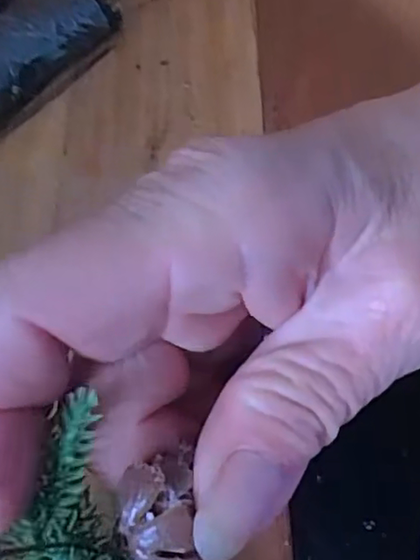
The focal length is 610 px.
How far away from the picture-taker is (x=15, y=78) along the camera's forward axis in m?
0.29

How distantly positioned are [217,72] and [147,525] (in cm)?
25.6

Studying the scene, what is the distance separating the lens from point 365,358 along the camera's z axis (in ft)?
0.37

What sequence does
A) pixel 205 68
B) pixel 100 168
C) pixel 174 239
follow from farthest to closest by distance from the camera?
pixel 205 68 > pixel 100 168 > pixel 174 239

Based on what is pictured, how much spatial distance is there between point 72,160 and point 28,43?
0.06 m

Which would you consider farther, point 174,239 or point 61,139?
point 61,139

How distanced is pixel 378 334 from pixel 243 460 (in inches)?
1.35

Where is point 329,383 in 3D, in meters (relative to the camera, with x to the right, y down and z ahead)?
(0.022, 0.019, 0.112)

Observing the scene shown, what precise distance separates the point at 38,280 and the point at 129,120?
20.7 cm

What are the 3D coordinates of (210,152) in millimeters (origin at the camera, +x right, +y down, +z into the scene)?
(0, -22, 107)

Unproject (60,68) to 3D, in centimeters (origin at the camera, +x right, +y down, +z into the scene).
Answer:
(-7.0, -9.8, 29.9)

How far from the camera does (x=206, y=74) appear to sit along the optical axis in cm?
31.4

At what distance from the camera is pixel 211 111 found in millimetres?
297

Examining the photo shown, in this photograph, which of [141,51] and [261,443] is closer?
[261,443]

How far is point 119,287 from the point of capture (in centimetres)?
10.1

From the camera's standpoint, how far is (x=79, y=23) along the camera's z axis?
306 mm

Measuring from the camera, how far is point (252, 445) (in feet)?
0.36

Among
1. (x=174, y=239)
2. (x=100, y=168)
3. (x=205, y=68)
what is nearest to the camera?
(x=174, y=239)

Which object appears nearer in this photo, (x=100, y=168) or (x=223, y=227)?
(x=223, y=227)

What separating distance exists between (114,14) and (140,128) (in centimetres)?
7.2

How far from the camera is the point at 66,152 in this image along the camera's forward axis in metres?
0.28

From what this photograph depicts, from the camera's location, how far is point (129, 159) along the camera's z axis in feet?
0.92
